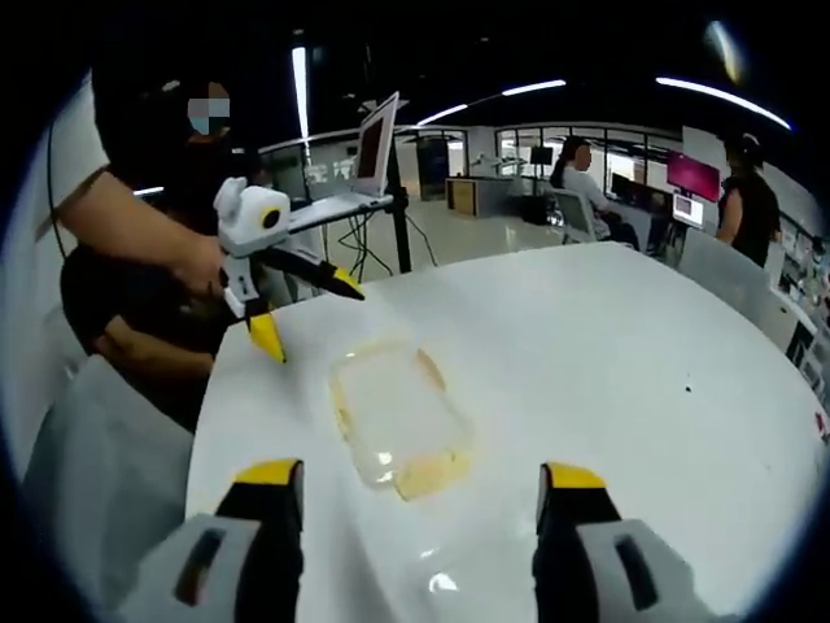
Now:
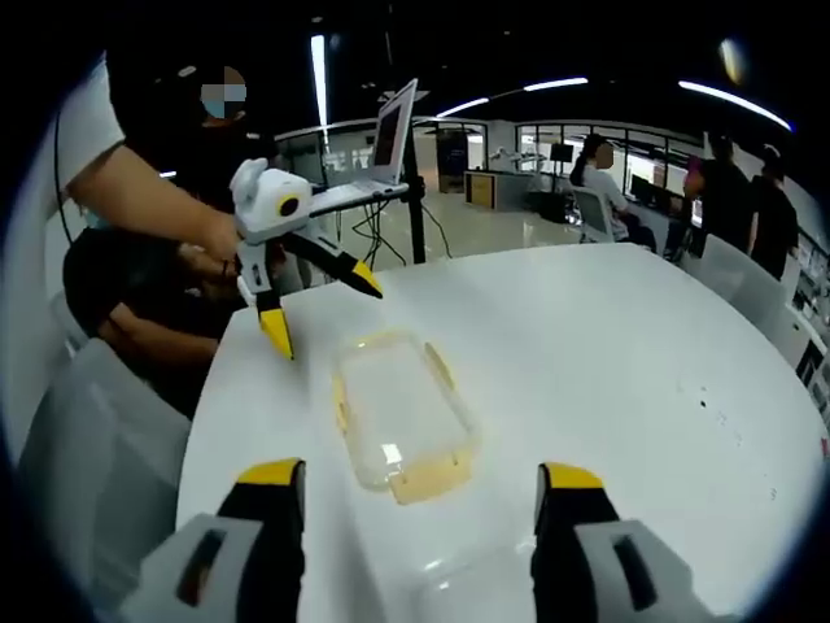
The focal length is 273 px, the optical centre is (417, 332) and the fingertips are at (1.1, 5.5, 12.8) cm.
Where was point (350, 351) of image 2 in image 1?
[344, 360]
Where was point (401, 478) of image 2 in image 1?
[403, 475]
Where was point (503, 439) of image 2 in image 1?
[498, 435]
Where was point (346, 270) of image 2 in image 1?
[328, 277]
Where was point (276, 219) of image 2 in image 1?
[260, 232]
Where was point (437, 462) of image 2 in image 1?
[436, 459]
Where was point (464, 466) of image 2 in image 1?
[462, 462]
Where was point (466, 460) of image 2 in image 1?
[463, 456]
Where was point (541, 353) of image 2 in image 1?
[529, 353]
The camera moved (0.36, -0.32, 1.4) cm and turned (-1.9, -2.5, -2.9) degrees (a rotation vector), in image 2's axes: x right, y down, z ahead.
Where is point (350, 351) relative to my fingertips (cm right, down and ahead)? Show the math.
In image 1: (344, 360)
Lens distortion: small
Corrected for the turn = (344, 360) rotated by (1.9, 2.5, 2.9) degrees = (356, 347)
Shift in x = 356 - 350 = 6 px, too small to triangulate
Depth by eye ≈ 32.6 cm
Right of the camera = (x - centre x) · depth / focal length = (350 - 417) · 32.6 / 273 = -8.0 cm
Down from the camera = (y - centre y) · depth / focal length = (351 - 332) · 32.6 / 273 = 2.3 cm
From the fingertips = (right, down, depth) - fingertips = (-8.0, 2.3, 32.6) - (1.1, 5.5, 12.8) = (-9.1, -3.2, 19.8) cm
Would closing now pinch that exact spot? no
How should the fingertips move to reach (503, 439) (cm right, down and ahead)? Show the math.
In image 1: (498, 435)
Lens distortion: small
Corrected for the turn = (498, 435) rotated by (1.9, 2.5, 2.9) degrees = (505, 430)
Shift in y = 430 - 439 = -9 px, too small to triangulate
Depth by eye ≈ 21.4 cm
Right of the camera ≈ 7.4 cm
Down from the camera ≈ 9.2 cm
From the fingertips = (right, down, depth) - fingertips = (7.4, 9.2, 21.4) - (1.1, 5.5, 12.8) = (6.3, 3.7, 8.6) cm
Would closing now pinch that exact spot? no
